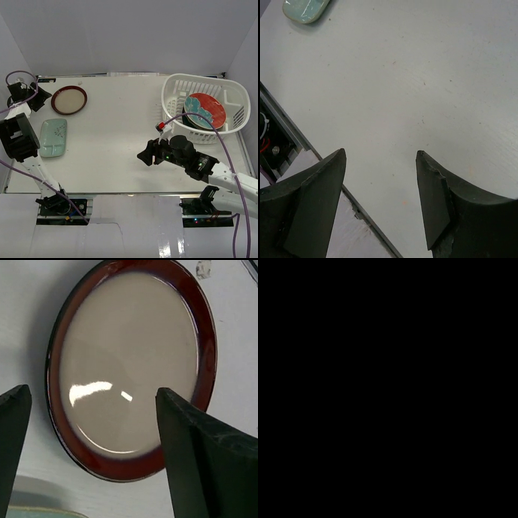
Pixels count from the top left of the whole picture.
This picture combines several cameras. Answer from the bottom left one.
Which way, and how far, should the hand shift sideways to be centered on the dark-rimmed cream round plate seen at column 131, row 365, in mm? Right by 31 millimeters.
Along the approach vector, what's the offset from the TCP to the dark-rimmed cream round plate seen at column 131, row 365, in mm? Around 83 millimeters.
